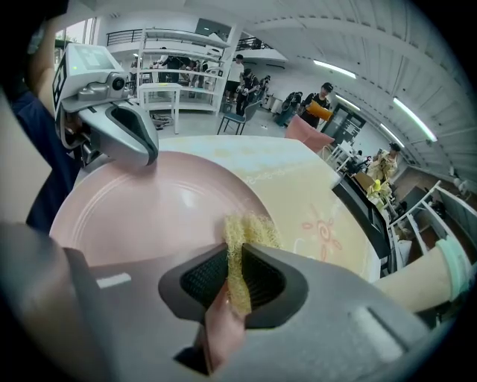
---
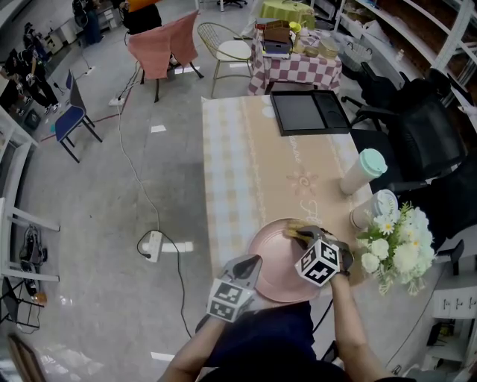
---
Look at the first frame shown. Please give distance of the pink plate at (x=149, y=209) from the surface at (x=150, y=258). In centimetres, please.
Just about 5.7 centimetres.
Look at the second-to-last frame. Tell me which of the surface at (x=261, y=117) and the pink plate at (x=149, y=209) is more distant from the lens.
The surface at (x=261, y=117) is farther.
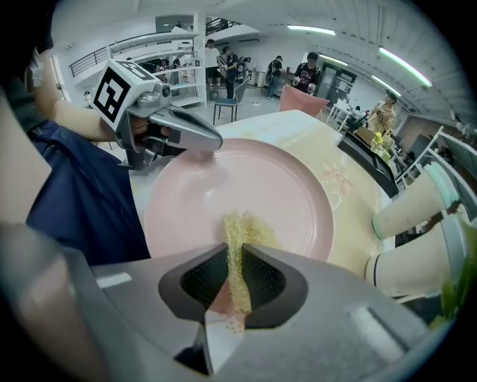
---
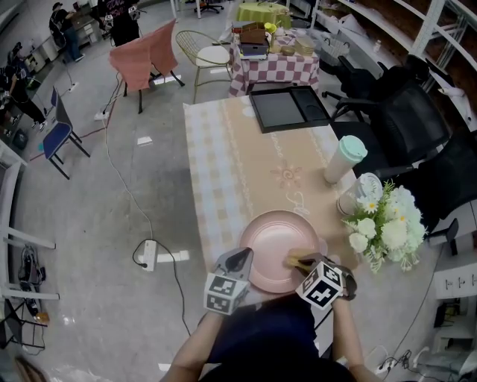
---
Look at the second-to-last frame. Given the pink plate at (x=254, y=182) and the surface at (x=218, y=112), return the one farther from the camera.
The surface at (x=218, y=112) lies farther out.
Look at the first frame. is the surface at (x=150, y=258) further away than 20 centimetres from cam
no
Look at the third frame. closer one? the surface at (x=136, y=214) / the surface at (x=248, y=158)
The surface at (x=136, y=214) is closest.
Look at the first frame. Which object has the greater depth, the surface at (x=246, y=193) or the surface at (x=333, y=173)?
The surface at (x=333, y=173) is the farther one.
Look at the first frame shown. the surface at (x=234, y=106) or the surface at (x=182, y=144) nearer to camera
The surface at (x=182, y=144) is nearer the lens.
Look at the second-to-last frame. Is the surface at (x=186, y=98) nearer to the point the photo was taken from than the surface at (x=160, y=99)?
no
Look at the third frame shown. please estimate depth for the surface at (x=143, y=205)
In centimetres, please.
About 15.6 centimetres.
